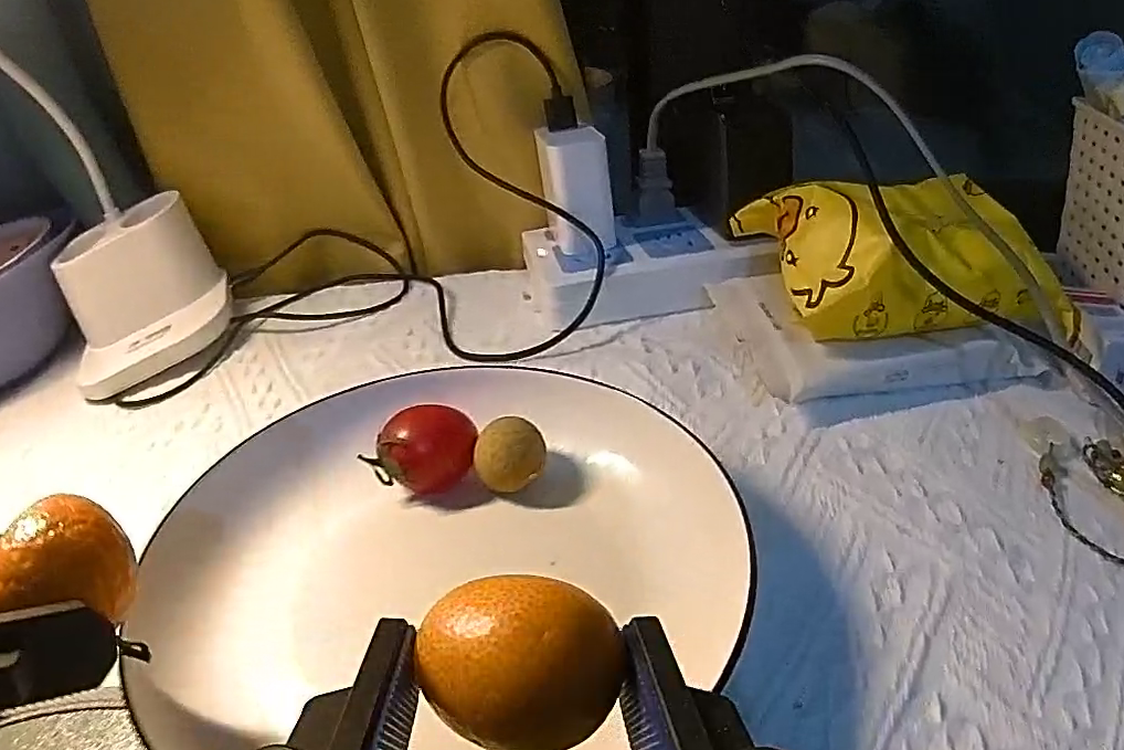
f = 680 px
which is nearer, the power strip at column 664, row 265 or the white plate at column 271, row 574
white plate
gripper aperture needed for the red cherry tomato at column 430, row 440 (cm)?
3.2
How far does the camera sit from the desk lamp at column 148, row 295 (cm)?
34.5
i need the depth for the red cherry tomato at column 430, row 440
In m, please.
0.221
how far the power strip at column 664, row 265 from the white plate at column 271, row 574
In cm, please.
21.7
